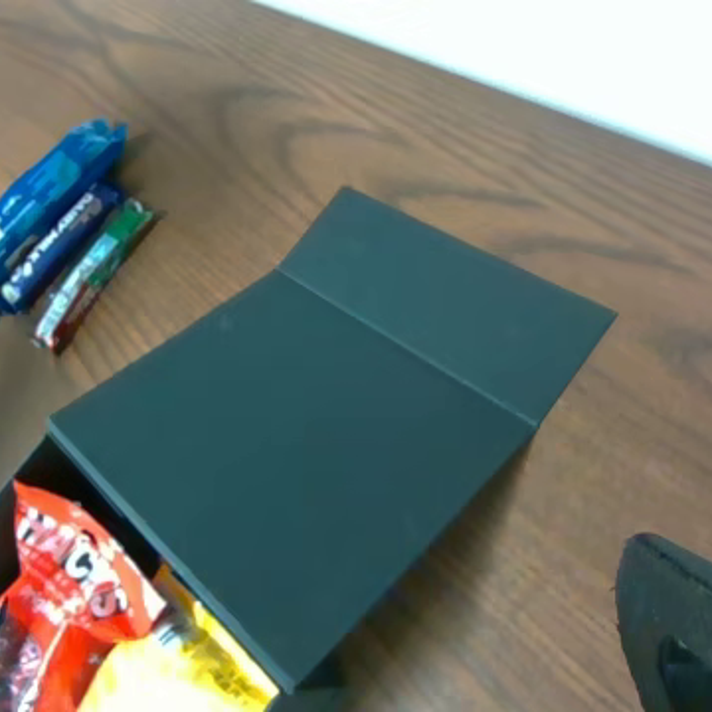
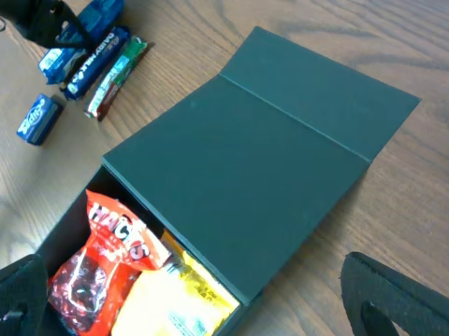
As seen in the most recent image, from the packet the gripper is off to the right.
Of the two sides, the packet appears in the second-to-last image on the left.
